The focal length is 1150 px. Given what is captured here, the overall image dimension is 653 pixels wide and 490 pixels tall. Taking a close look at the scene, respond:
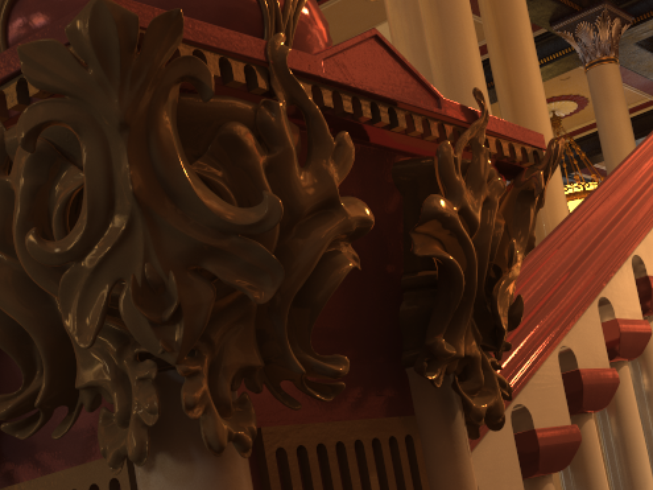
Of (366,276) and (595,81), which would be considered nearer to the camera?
(366,276)

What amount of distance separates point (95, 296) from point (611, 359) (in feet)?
3.05

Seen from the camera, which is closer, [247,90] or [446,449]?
[247,90]

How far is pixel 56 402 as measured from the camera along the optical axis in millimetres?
756

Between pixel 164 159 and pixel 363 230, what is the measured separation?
16 cm

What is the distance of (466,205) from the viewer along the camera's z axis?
2.92ft

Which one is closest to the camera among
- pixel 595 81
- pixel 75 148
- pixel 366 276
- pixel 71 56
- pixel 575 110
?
pixel 71 56

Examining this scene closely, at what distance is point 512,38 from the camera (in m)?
8.43

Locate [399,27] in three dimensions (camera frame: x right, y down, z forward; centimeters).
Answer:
(56, -167, 909)

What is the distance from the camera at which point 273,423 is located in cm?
80

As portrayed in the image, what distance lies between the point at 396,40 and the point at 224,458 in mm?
8565

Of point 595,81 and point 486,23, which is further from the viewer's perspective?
point 595,81

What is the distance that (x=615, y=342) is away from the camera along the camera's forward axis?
1.46 metres

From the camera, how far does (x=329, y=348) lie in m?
0.86

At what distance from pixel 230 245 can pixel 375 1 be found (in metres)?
11.2

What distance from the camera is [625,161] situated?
175 cm

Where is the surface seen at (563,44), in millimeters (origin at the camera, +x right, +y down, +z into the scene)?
(2637, -2256, 12909)

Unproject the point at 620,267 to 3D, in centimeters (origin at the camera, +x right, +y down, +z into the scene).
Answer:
(40, 3, 152)

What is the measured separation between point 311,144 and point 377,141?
0.38ft

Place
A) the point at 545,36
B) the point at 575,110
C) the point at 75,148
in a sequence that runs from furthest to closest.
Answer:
the point at 575,110 → the point at 545,36 → the point at 75,148

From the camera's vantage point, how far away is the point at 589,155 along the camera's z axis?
55.3 feet

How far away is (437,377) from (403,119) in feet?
0.64

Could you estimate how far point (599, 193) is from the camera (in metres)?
1.64
